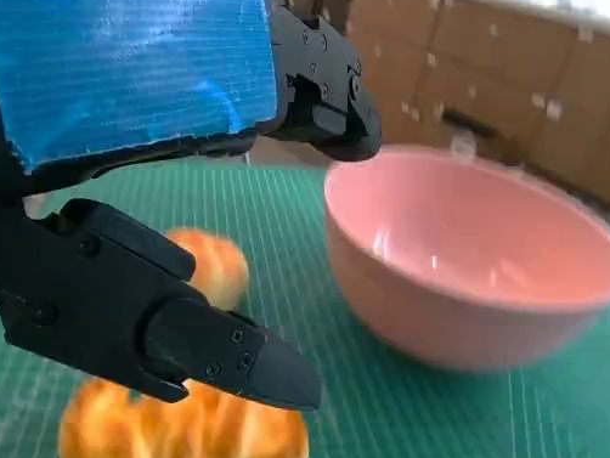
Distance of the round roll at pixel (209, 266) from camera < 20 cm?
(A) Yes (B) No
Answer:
B
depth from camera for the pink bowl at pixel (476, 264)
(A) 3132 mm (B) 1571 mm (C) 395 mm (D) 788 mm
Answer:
C
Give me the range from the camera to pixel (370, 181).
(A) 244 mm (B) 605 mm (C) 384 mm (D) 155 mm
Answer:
C
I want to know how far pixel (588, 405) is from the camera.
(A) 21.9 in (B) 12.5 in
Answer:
B
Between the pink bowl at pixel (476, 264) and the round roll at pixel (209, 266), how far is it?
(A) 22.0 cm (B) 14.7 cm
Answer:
A
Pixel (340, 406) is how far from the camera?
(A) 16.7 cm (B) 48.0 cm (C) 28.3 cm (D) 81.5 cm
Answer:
C
